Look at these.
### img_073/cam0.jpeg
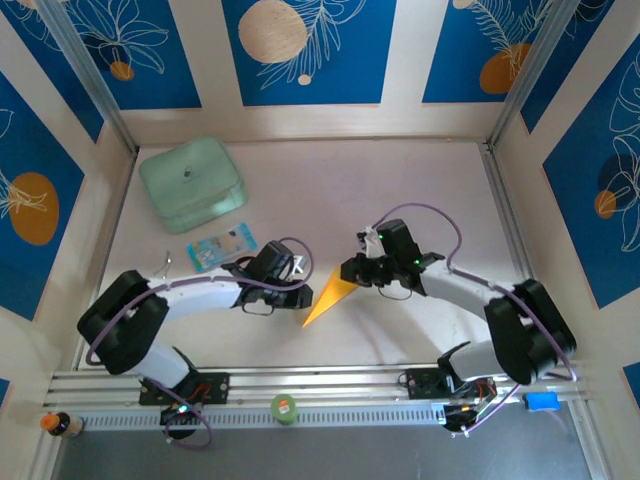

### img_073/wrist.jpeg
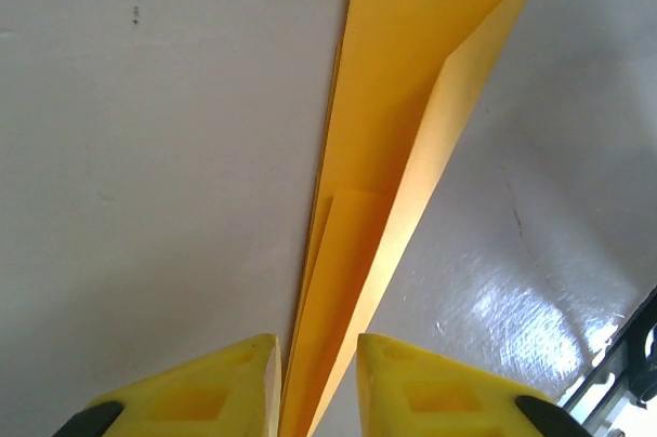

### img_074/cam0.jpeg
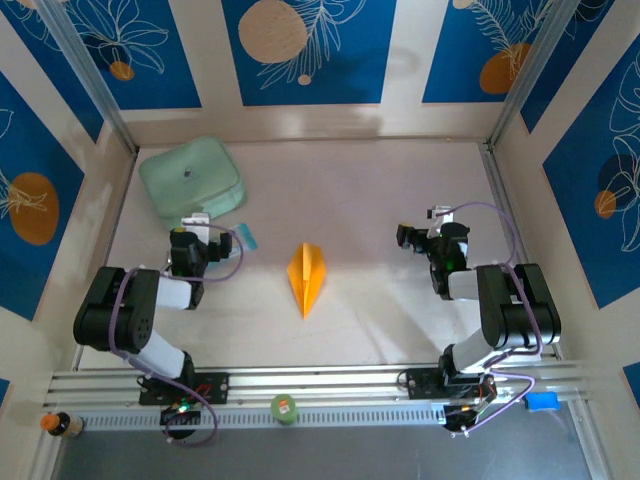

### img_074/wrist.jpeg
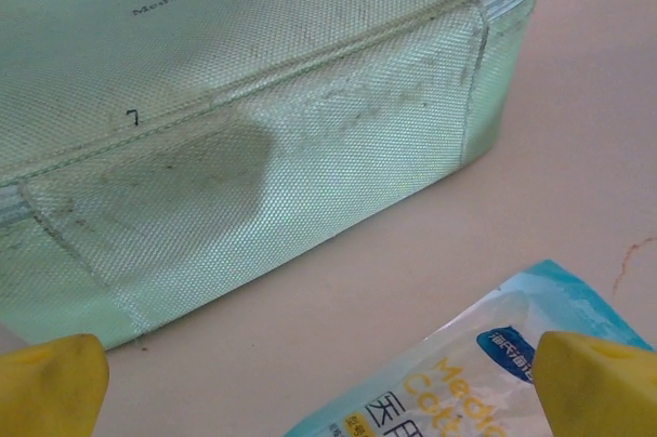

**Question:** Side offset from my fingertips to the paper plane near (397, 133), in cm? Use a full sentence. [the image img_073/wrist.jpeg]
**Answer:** I need to move sideways to line up with the paper plane near (397, 133), and the move is 2.5 centimeters to the right.

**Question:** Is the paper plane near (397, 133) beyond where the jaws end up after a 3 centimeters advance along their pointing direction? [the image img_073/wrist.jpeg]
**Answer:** Yes.

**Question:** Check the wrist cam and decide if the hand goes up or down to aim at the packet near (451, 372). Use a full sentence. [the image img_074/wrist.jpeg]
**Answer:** In the gripper's camera frame, the direction toward the packet near (451, 372) is down.

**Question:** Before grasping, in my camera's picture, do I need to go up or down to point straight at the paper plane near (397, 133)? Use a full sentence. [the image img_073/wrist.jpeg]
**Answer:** In the wrist camera image, pointing straight at the paper plane near (397, 133) requires the gripper to move up.

